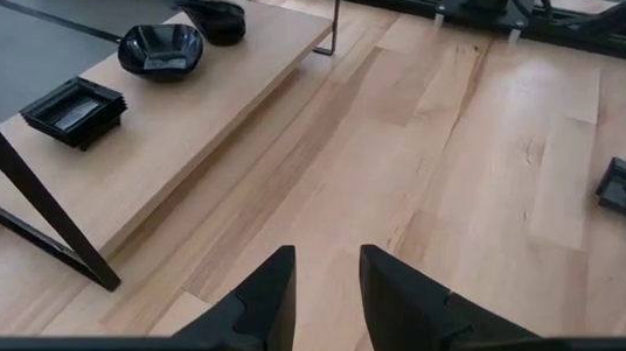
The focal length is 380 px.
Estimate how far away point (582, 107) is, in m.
0.437
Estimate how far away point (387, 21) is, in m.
0.576
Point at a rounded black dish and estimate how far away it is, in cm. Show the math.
Position in the image: (159, 54)
Endpoints: (118, 53), (201, 53)
Size in the image = 201 − 118 = 83 px
Physical size ≈ 8.5 cm
Distance from the camera = focal length × physical size ÷ size in the image = 380 × 8.5 ÷ 83 = 38.9 cm
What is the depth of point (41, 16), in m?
2.518
